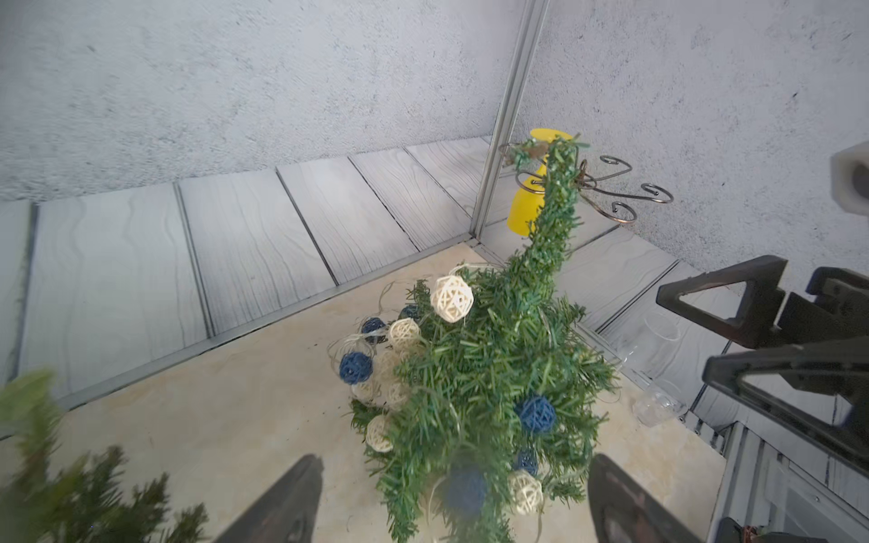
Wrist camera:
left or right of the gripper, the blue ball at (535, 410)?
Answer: right
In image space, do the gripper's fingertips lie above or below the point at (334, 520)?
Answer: above
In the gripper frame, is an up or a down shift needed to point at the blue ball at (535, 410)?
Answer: down
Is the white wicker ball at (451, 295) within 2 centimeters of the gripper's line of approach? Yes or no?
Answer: yes
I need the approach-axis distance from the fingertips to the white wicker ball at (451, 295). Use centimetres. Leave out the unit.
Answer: 11.6
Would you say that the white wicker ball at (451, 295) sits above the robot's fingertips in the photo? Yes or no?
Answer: yes
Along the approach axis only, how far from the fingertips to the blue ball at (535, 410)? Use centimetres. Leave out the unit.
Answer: 8.7
